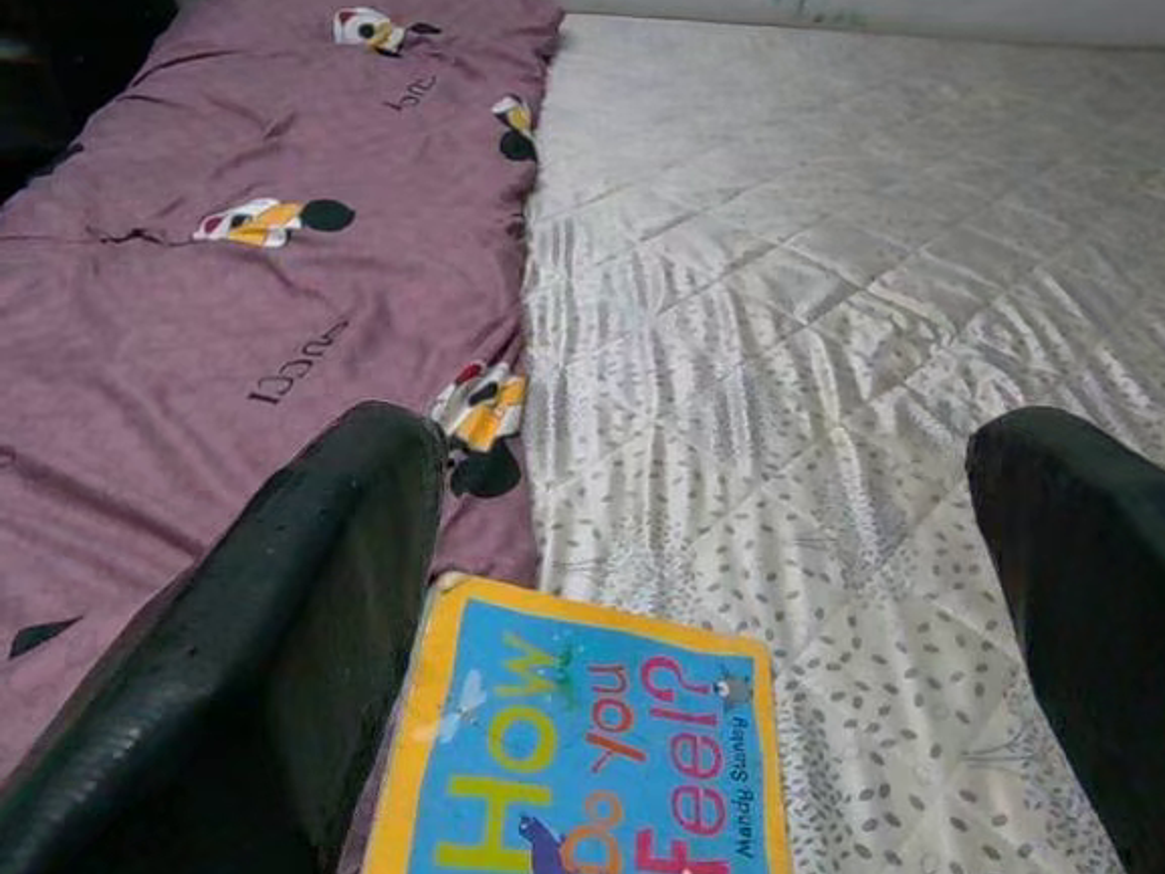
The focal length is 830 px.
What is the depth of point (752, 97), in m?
1.08
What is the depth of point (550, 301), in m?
0.69
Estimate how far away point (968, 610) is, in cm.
48.4
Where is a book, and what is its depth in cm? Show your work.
Location: (576, 737)
Edge pixels: (398, 728), (774, 728)
Size in the image = 774 − 398 = 376 px
Real size ≈ 18.2 cm
Depth = focal length × real size ÷ size in the image = 830 × 18.2 ÷ 376 = 40.2 cm
